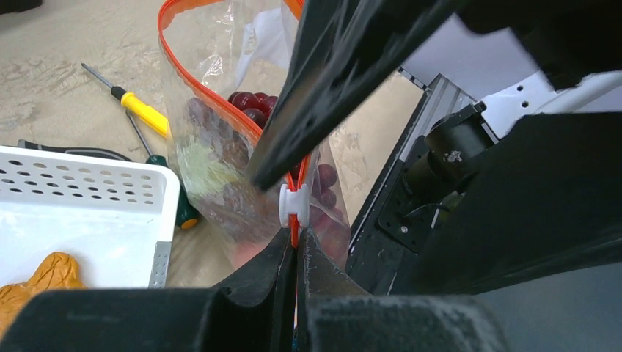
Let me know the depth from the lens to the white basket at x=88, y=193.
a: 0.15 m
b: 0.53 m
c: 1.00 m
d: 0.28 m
d
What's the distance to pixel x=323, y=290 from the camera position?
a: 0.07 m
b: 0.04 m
a
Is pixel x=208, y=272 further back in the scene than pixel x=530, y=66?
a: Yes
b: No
b
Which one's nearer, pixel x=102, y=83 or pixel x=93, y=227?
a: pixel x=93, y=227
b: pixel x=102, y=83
a
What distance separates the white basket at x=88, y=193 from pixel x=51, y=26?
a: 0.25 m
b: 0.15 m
a
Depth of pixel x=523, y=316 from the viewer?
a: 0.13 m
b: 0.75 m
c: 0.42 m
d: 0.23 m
c
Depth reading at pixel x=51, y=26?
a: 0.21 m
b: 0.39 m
b
